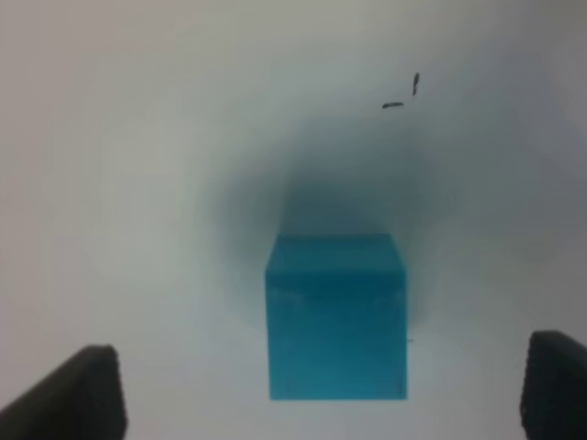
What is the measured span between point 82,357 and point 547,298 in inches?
6.43

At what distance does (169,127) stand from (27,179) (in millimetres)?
54

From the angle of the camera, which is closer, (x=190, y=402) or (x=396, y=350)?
(x=396, y=350)

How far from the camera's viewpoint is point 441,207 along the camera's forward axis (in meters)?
0.20

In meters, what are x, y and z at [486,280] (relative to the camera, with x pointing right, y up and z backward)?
(0.069, -0.022, -0.207)

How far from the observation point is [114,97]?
19.9 cm

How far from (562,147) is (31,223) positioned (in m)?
0.19

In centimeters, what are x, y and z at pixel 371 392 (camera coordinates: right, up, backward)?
(2.4, -5.2, -17.5)

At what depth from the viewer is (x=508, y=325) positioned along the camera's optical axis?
0.21m

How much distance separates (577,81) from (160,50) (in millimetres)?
139

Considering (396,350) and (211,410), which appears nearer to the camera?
(396,350)

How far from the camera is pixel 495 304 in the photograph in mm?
209

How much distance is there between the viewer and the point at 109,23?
7.65 inches

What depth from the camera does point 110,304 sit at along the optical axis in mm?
215

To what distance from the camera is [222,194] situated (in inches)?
8.05

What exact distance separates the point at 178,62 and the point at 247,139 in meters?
0.03

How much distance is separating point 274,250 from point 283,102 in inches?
2.00

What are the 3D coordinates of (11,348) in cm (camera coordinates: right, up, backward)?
(-10.6, -4.8, -22.0)

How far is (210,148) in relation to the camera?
201mm

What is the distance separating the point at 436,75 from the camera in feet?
0.64
